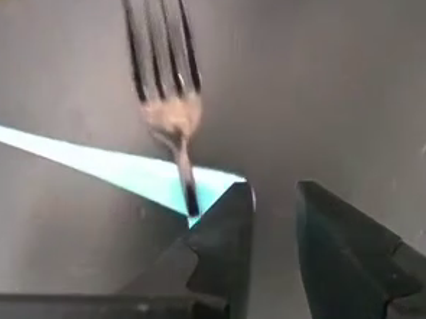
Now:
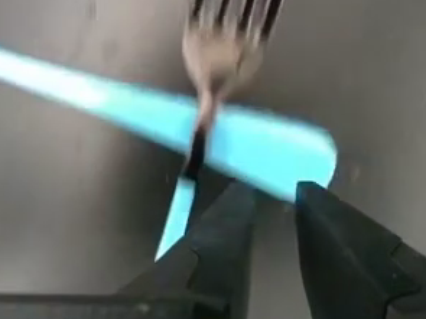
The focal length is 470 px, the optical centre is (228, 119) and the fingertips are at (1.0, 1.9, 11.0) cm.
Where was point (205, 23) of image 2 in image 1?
[151, 96]
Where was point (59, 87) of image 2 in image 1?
[44, 147]
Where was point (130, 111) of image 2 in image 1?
[103, 164]
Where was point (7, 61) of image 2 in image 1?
[1, 129]
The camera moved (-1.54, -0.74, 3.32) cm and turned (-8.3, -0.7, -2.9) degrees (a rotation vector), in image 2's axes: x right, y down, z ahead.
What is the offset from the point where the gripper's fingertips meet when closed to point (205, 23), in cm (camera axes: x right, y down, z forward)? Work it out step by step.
Match in image 1: (151, 96)
Lens distortion: small
Corrected for the turn = (151, 96) rotated by (8.3, 0.7, 2.9) degrees = (159, 23)
Shift in x = 159 - 205 = -46 px
Pixels from centre = 159 - 228 = -69 px
Depth = (focal length * move right - pixels from centre * move ahead) / shift = (470 * (-1.54) - (-69) * 3.32) / (-46) = (-723.8 - (-229.08)) / (-46) = -494.72 / (-46) = 10.8 cm
Right of the camera = (x - centre x) * depth / focal length = (205 - 228) * 10.8 / 470 = -0.5 cm
Down from the camera = (y - centre y) * depth / focal length = (23 - 119) * 10.8 / 470 = -2.2 cm
From the fingertips = (right, down, depth) - fingertips = (-0.5, -2.2, 10.8) - (1.0, 1.9, 11.0) = (-1.5, -4.1, -0.2) cm
Between the fingers? no
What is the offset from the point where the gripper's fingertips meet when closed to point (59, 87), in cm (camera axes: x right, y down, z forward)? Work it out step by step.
Match in image 1: (44, 147)
Lens distortion: small
Corrected for the turn = (44, 147) rotated by (8.3, 0.7, 2.9) degrees = (51, 70)
Shift in y = 70 - 87 = -17 px
Pixels from centre = 70 - 119 = -49 px
Depth = (focal length * move down - pixels from centre * move ahead) / shift = (470 * (-0.74) - (-49) * 3.32) / (-17) = (-347.8 - (-162.68)) / (-17) = -185.12 / (-17) = 10.9 cm
Right of the camera = (x - centre x) * depth / focal length = (59 - 228) * 10.9 / 470 = -3.9 cm
Down from the camera = (y - centre y) * depth / focal length = (87 - 119) * 10.9 / 470 = -0.7 cm
From the fingertips = (right, down, depth) - fingertips = (-3.9, -0.7, 10.9) - (1.0, 1.9, 11.0) = (-4.9, -2.6, -0.1) cm
Between the fingers? no
